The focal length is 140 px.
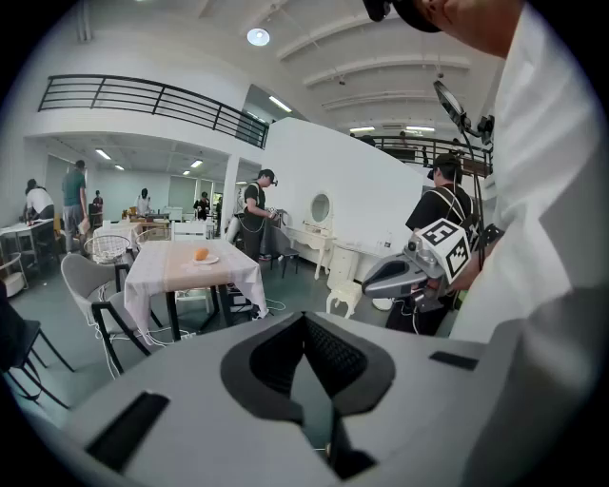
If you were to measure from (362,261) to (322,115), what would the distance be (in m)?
6.326

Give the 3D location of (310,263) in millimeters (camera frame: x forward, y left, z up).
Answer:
(3179, -121, -485)

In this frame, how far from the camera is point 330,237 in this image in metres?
2.544

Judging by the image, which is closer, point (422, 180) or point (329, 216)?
point (422, 180)

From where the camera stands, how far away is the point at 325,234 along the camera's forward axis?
267.4cm

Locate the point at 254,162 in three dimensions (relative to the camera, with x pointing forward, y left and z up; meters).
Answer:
(3.556, 1.407, 2.232)

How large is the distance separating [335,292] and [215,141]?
3.902m

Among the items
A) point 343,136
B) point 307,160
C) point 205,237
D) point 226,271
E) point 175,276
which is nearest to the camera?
point 175,276

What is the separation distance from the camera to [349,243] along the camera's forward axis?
212.3 cm

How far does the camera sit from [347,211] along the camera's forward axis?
8.135ft

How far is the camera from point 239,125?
292.3 centimetres

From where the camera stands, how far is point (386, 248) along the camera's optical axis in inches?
80.75

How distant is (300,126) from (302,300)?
3.731 m

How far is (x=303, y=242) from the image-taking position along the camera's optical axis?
2.619m

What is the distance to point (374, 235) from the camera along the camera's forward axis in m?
2.239

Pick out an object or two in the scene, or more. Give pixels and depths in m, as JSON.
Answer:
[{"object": "food", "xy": [201, 253], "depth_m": 0.718}]

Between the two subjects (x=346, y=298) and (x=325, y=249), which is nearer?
(x=346, y=298)

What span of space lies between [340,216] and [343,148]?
1324 millimetres
